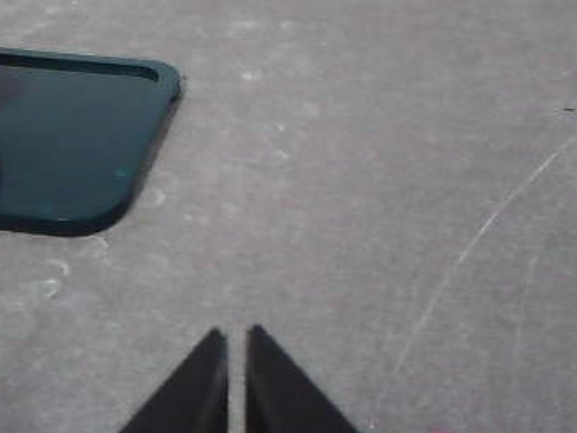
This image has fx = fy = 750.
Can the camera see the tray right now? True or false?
true
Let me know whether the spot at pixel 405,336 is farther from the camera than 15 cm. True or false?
true
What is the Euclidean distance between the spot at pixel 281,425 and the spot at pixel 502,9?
My estimate is 53.8 cm.
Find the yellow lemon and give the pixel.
I don't see a yellow lemon.
